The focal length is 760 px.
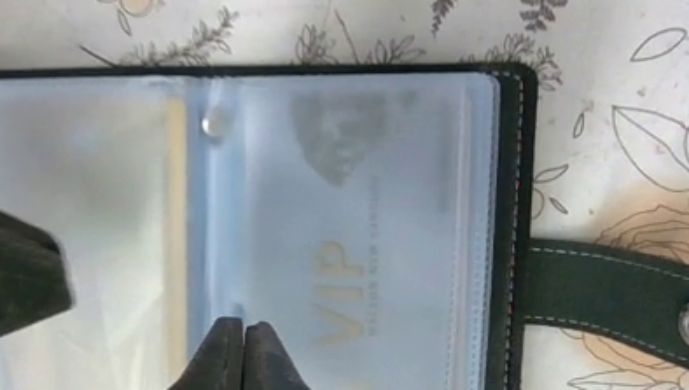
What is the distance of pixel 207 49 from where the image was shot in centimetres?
19.6

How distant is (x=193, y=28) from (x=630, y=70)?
0.106 metres

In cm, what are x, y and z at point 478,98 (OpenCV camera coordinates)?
(3.1, -2.2, 18.6)

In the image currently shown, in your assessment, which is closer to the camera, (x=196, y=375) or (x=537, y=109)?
(x=196, y=375)

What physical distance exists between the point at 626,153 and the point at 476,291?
0.156 feet

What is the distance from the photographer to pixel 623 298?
0.184m

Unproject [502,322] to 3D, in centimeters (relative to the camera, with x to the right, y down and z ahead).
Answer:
(3.8, 3.2, 19.0)

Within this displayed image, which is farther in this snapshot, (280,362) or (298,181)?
(298,181)

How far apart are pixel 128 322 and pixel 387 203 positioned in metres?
0.077

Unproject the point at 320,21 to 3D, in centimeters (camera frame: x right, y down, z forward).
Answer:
(-0.7, -4.3, 19.3)

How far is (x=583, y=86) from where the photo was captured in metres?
0.188

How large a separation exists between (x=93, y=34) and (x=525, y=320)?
0.440ft

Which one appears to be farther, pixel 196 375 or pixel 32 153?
pixel 32 153

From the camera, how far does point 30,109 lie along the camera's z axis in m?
0.202

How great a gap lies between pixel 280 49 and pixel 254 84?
0.036ft

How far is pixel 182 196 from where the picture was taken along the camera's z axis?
0.640ft

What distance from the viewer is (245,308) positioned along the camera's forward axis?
0.196 metres

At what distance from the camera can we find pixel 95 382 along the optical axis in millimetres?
204

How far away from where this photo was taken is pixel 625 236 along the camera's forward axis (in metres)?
0.189

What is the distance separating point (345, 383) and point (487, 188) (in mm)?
61

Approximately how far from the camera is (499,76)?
18.6cm
